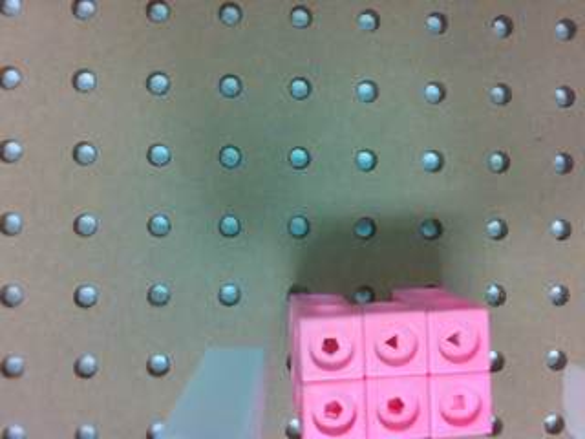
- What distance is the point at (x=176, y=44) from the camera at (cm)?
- The depth is 20.0 centimeters.
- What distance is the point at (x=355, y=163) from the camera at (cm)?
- The depth is 20.8 centimeters.
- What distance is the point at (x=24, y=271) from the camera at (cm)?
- The depth is 19.9 centimeters.
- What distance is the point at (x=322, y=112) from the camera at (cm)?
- The depth is 20.6 centimeters.
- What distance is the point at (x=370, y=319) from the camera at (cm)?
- The depth is 17.0 centimeters.
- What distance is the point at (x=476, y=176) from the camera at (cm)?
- The depth is 21.3 centimeters.
